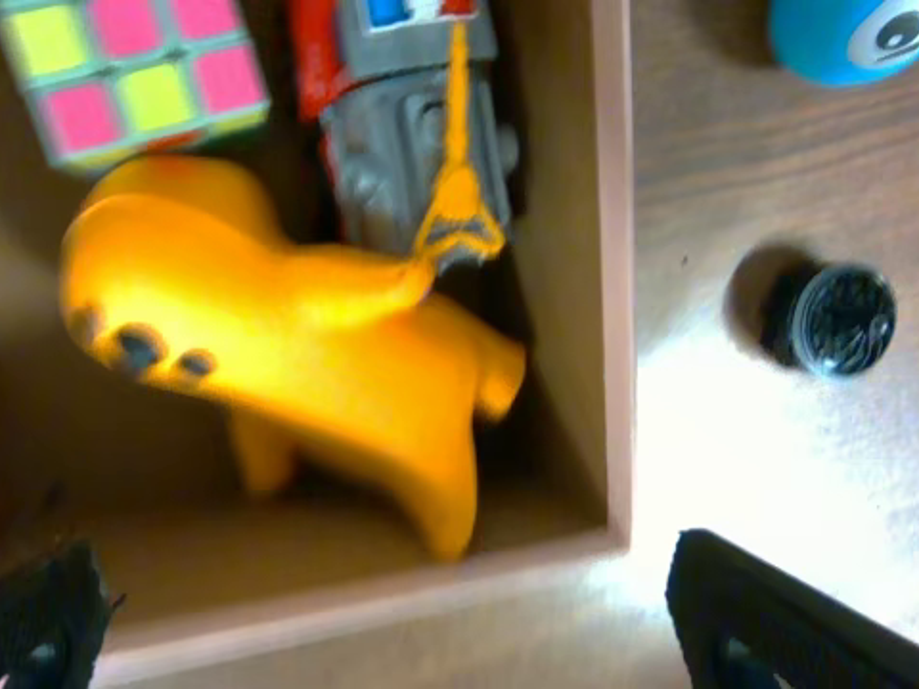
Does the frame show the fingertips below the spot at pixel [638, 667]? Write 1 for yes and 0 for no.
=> 0.
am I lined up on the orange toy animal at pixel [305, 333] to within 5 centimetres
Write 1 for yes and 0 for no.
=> 1
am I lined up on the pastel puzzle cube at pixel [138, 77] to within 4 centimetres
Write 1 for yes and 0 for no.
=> 0
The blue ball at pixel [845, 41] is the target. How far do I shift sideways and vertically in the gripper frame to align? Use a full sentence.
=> The alignment correction needed for the blue ball at pixel [845, 41] in gripper coordinates is 16.2 centimetres to the right and 7.4 centimetres up.
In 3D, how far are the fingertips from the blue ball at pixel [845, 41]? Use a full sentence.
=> The blue ball at pixel [845, 41] is located 25.1 centimetres from the end effector's fingertips.
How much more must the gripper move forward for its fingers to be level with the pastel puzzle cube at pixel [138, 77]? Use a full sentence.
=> In the gripper's forward direction, the gap from the tips to the pastel puzzle cube at pixel [138, 77] measures 10.6 centimetres.
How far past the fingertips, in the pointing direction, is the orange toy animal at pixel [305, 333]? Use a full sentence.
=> Measured along the approach axis, the fingertips are short of the orange toy animal at pixel [305, 333] by 8.3 centimetres.
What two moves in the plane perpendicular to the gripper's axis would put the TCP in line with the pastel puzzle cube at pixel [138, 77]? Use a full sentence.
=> The alignment correction needed for the pastel puzzle cube at pixel [138, 77] in the tool frame is 6.7 centimetres to the left and 6.4 centimetres up.
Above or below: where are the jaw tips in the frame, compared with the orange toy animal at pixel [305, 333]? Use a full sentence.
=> The jaw tips appear below the orange toy animal at pixel [305, 333] in the frame.
